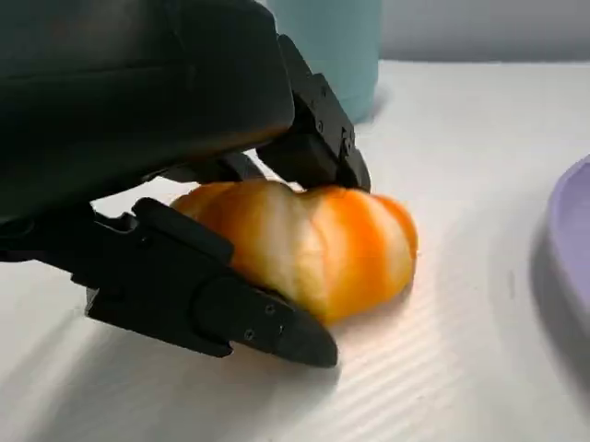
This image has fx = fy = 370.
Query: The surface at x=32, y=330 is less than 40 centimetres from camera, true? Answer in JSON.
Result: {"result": true}
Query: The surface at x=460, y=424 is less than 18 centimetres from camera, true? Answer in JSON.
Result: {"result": true}
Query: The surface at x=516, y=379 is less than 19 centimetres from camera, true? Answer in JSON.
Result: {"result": true}
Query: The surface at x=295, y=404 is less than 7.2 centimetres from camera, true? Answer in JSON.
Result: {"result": false}
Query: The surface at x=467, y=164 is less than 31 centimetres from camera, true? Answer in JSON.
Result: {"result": true}
